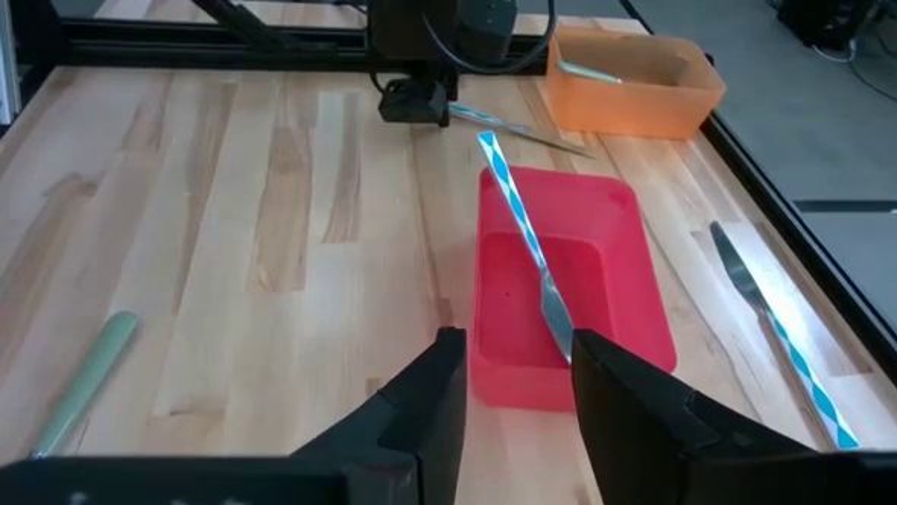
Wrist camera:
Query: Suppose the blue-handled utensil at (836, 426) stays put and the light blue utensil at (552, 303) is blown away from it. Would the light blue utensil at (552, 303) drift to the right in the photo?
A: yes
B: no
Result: B
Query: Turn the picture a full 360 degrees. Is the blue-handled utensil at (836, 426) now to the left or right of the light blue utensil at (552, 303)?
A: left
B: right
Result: B
